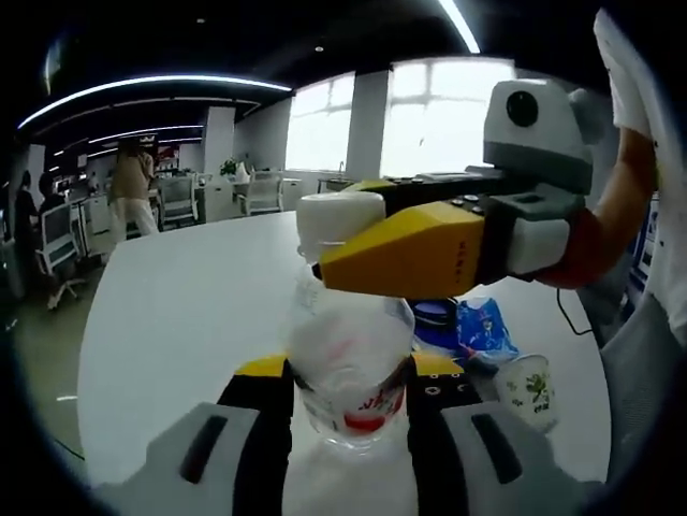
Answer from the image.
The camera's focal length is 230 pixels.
### From where this photo was taken, how far away is pixel (449, 76)? A rough figure will do. Don't use digits.
six feet

### How far away does pixel (348, 120) sit from the point where this was shot? A rough figure will do. Don't use digits.
ten feet

### Which one is deeper in the image, pixel (365, 434) or pixel (425, 117)?
pixel (425, 117)

### Not the pixel distance, the real one: how far is pixel (423, 138) from pixel (348, 120)? A rough figure will do. Don't use digits.
four feet

### depth of pixel (349, 117)
A rough figure will do. Don't use digits.
ten feet

